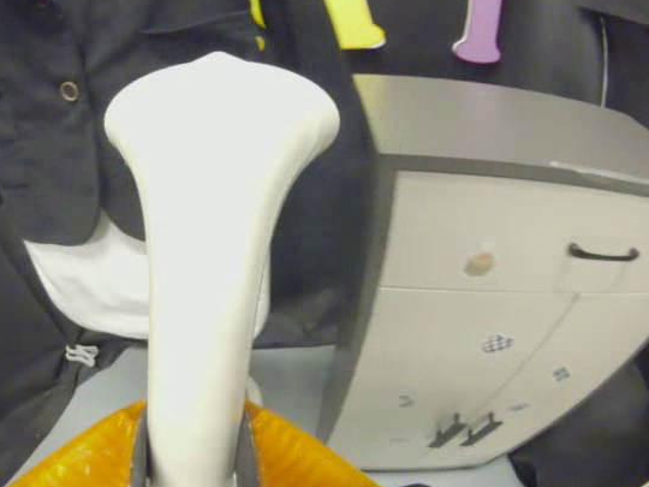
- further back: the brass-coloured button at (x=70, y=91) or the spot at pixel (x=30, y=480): brass-coloured button at (x=70, y=91)
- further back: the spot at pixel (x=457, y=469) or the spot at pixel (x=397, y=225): spot at pixel (x=457, y=469)
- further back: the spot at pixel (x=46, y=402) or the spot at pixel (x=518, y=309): spot at pixel (x=46, y=402)
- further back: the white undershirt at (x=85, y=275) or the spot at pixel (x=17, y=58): white undershirt at (x=85, y=275)
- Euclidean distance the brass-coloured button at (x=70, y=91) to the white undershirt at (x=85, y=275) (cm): 24.5
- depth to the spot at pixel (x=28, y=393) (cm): 105.1
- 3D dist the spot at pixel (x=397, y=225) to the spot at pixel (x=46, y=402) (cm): 146.4
